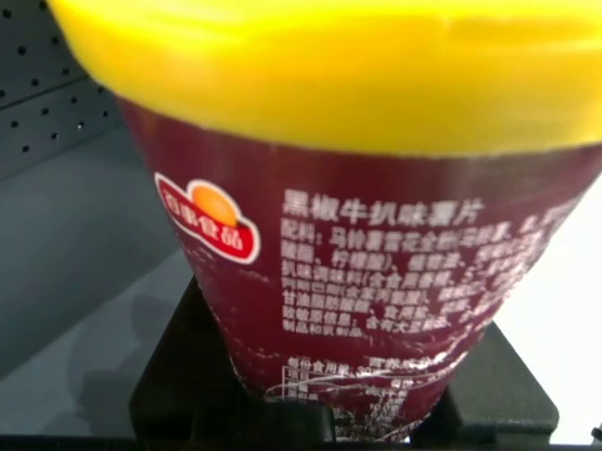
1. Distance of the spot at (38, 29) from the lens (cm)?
Approximately 28.6 centimetres.
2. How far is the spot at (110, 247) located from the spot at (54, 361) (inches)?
Approximately 3.5 inches.
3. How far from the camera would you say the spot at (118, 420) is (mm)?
Approximately 222 millimetres.
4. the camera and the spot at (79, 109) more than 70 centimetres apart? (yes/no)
No.
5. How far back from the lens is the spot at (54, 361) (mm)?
Approximately 236 millimetres.
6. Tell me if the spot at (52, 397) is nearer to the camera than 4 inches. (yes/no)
No.
